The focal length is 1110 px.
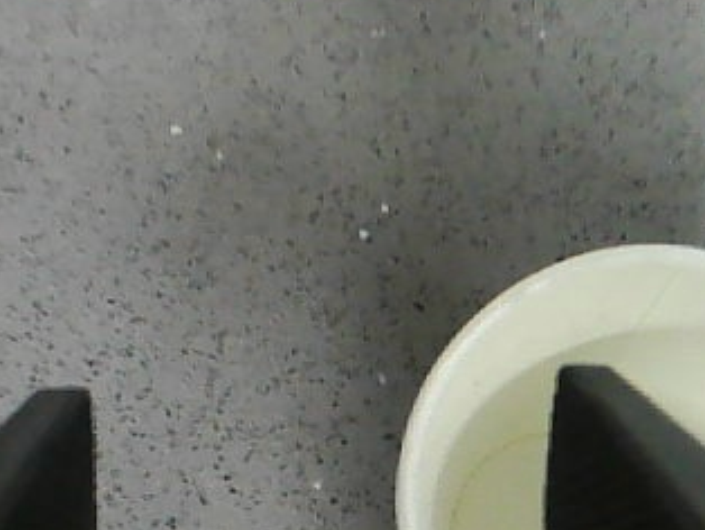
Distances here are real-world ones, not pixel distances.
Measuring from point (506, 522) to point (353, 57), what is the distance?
15.0cm

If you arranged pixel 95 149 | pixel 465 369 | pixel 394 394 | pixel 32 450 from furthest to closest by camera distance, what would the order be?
1. pixel 95 149
2. pixel 394 394
3. pixel 465 369
4. pixel 32 450

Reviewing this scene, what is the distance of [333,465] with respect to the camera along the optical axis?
316 millimetres

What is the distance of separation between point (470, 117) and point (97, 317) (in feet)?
0.43

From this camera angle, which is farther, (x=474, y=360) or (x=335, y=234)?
(x=335, y=234)

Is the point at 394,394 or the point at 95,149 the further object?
the point at 95,149

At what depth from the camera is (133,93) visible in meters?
0.35

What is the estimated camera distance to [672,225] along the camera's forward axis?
0.33 metres

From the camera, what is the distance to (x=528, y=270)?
33.1 centimetres

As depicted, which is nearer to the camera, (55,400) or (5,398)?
(55,400)

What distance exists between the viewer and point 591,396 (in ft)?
0.36

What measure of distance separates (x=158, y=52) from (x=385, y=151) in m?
0.08

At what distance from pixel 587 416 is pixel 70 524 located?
0.167ft

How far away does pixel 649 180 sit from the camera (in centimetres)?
33.9

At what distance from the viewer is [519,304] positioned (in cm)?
20.2

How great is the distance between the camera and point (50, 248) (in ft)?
1.11

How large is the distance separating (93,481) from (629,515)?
0.06m

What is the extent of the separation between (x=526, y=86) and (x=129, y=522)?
177mm

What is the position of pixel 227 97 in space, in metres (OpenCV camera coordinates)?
(-0.040, -0.054, 0.352)

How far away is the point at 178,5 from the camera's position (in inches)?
14.29

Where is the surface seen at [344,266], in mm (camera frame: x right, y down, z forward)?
(-2, 0, 333)

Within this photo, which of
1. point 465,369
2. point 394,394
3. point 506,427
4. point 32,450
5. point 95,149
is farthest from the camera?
point 95,149

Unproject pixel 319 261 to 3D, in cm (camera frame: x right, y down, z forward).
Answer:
(-0.9, -0.1, 33.4)
